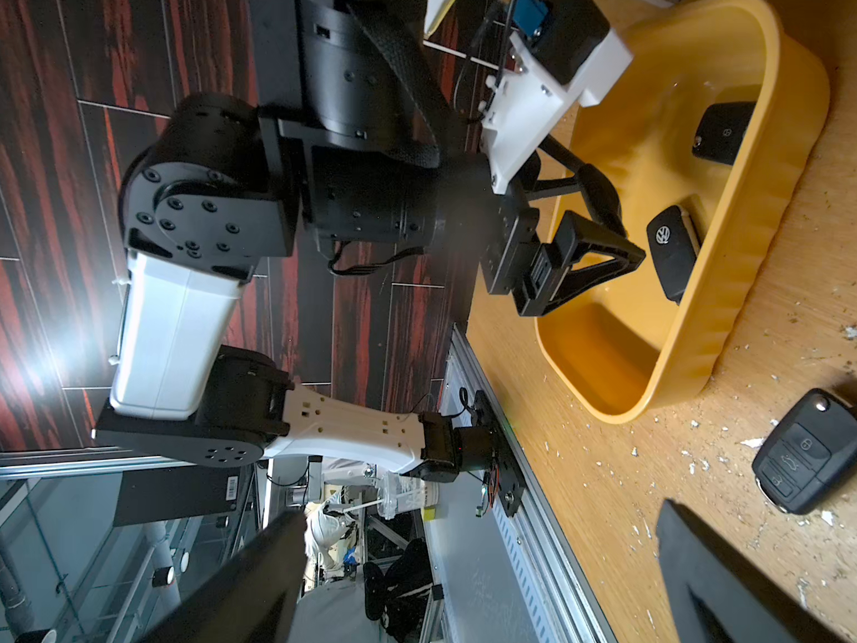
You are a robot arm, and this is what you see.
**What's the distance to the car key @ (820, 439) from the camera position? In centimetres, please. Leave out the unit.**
18.5

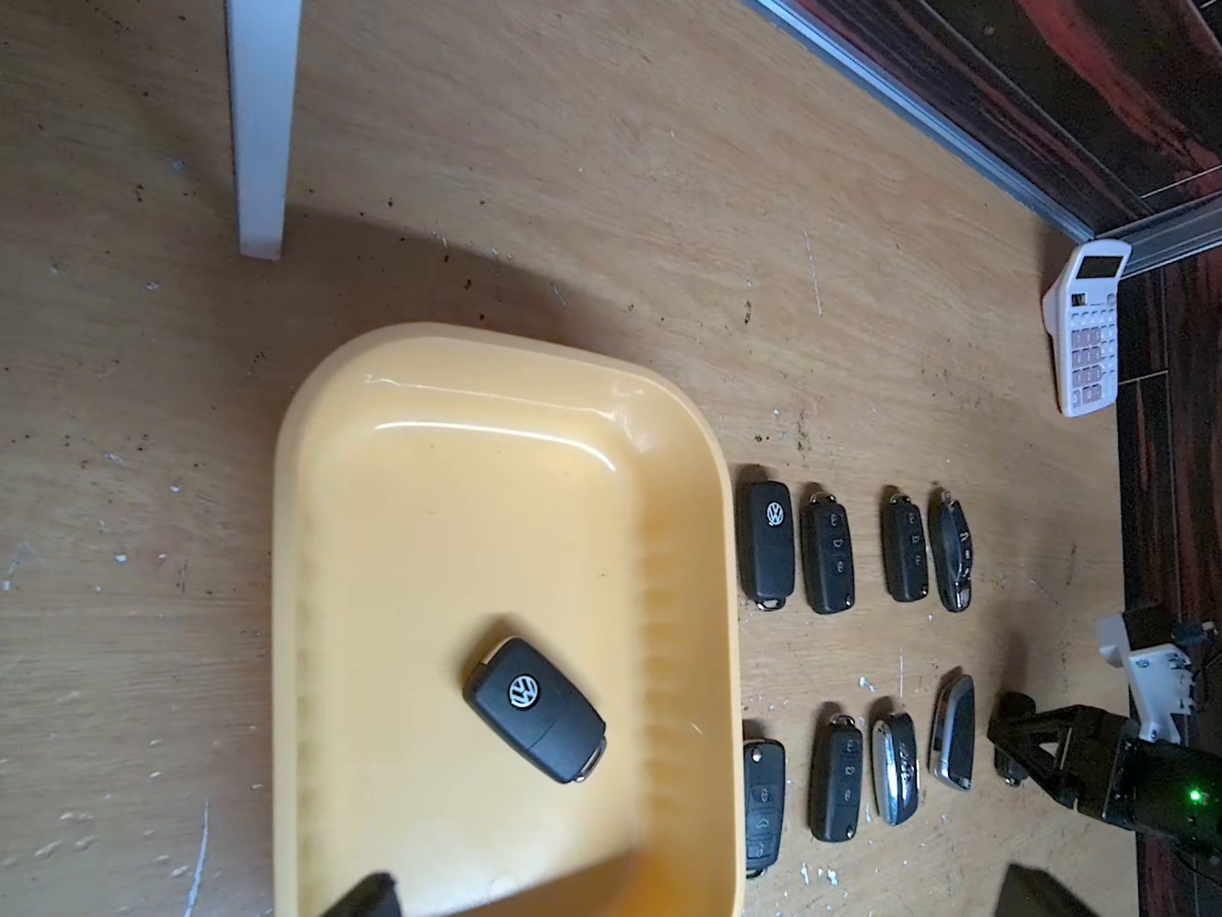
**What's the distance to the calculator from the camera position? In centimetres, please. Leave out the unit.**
59.8

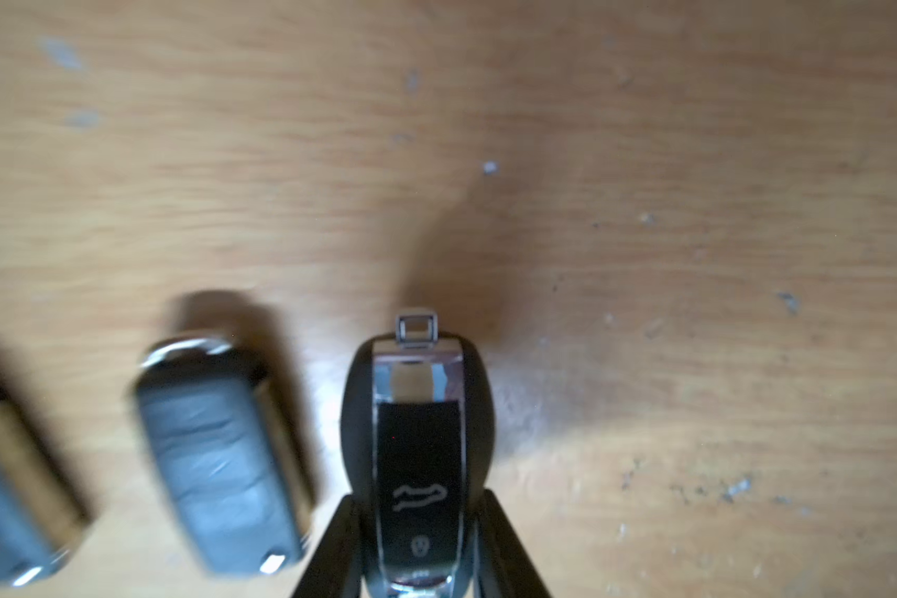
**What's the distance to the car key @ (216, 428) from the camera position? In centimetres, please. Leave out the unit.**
8.4

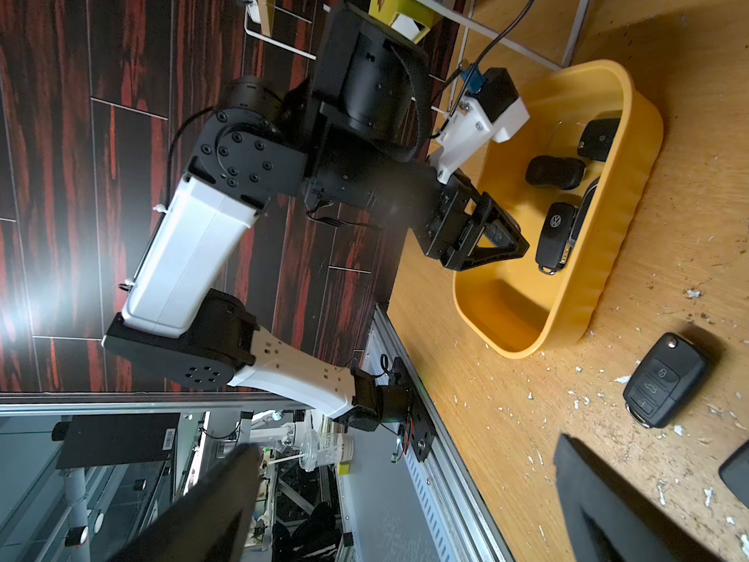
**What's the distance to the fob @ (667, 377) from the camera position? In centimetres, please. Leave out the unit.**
21.8

